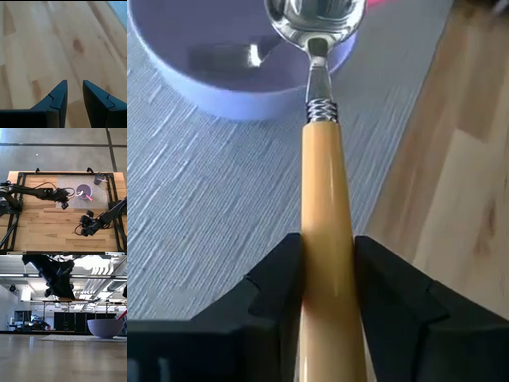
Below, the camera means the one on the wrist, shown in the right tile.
forward distance from the fingertips along the gripper's axis to the spoon at pixel (321, 159) (cm)	0.7
left/right shift for the spoon at pixel (321, 159) (cm)	left 0.4
Hand cam up/down from the gripper axis for the spoon at pixel (321, 159)	up
